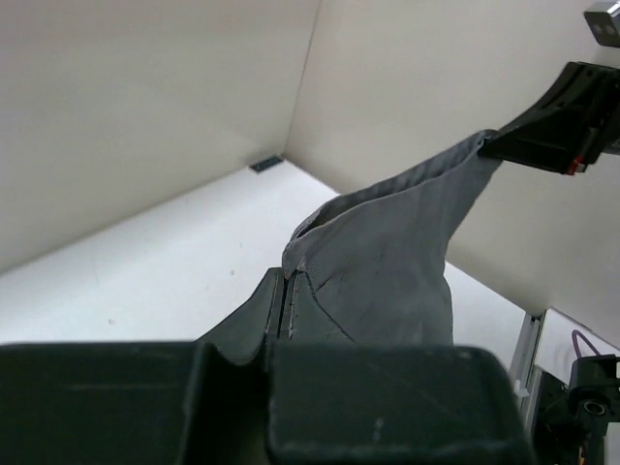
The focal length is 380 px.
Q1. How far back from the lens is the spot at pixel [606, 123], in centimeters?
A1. I'd estimate 36.3 centimeters.

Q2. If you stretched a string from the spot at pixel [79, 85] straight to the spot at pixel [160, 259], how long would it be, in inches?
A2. approx 11.1 inches

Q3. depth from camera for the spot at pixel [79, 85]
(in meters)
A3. Looks like 0.505 meters.

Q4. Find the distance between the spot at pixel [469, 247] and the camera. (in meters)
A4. I'd estimate 0.843 meters.

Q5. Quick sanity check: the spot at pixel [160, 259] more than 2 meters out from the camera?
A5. No.

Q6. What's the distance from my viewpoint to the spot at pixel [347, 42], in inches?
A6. Looks like 31.4 inches.

